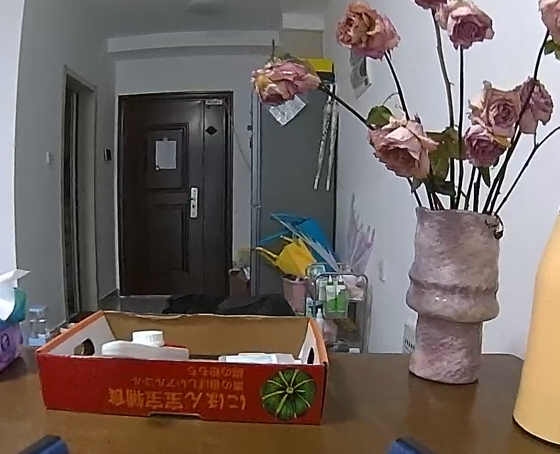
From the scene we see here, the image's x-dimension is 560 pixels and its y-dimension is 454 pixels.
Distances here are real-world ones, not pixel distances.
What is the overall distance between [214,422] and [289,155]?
110.29 inches

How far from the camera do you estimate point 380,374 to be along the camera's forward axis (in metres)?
0.673

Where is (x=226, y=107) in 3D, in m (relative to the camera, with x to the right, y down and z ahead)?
(-0.516, -1.221, 4.861)

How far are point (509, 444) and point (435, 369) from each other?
19.7 centimetres

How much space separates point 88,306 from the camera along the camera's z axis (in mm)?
3965

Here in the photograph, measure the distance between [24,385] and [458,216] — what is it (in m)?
0.614

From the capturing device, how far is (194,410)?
19.35 inches

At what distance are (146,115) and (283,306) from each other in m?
3.646

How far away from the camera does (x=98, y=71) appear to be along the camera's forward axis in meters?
4.293

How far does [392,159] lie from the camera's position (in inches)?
20.88

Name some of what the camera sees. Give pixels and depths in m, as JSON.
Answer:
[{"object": "box", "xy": [183, 394], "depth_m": 0.490}, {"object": "bench", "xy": [359, 442], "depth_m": 0.456}]

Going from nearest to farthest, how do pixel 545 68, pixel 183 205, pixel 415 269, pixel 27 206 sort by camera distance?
pixel 415 269 → pixel 545 68 → pixel 27 206 → pixel 183 205

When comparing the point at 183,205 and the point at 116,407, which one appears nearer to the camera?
the point at 116,407

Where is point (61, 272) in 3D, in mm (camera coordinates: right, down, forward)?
(-1645, 303, 3440)

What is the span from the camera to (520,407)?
19.46 inches

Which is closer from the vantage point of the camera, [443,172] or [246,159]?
[443,172]

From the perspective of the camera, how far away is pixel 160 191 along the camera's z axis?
15.874ft

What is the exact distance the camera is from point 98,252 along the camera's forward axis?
13.951 feet
